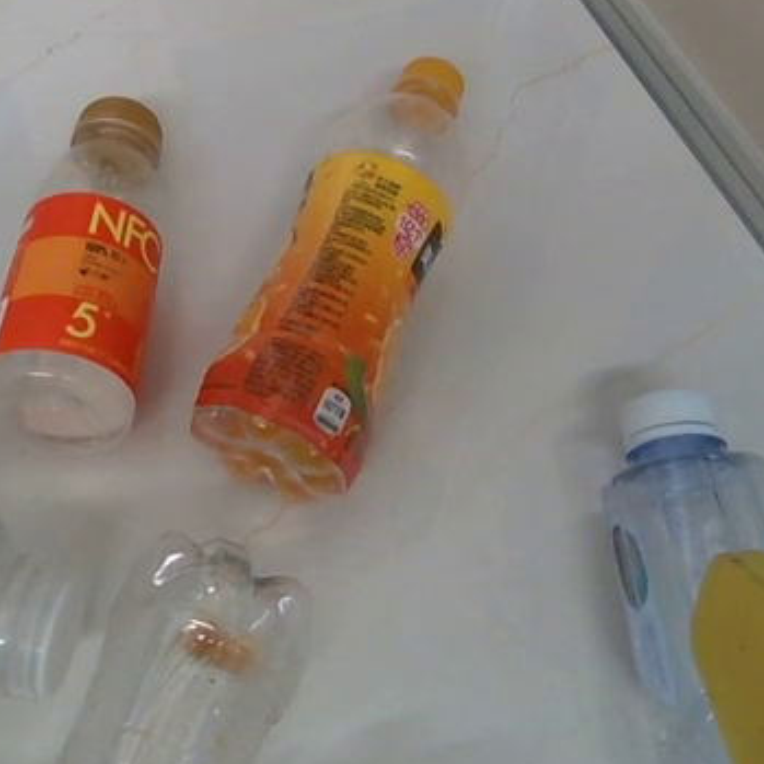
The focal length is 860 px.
Which would a vertical shutter slit moving right-to-left across the frame expose first, the yellow-orange bottle near (x=285, y=406) or the orange-label bottle near (x=84, y=272)?
the yellow-orange bottle
Which of the gripper's sides, left or right, faces the orange-label bottle near (x=84, y=272) from the wrist camera's view?
left
